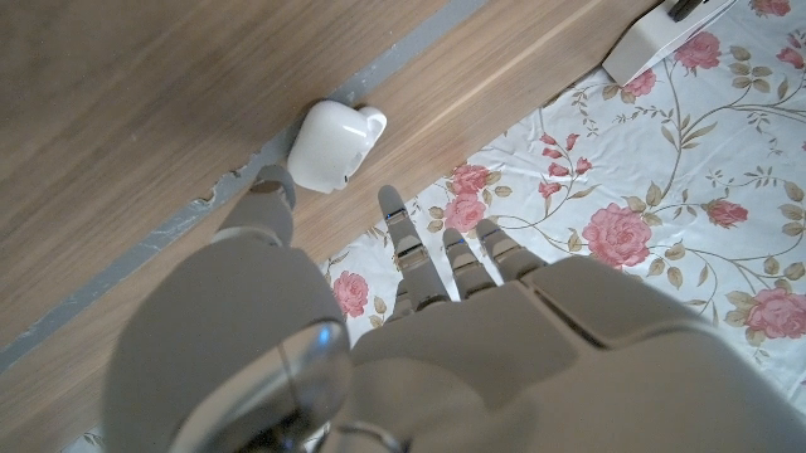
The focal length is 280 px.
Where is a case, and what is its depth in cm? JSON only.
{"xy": [334, 145], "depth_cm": 16.1}
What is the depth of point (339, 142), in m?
0.160
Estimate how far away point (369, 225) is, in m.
0.414
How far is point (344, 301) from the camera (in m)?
0.433
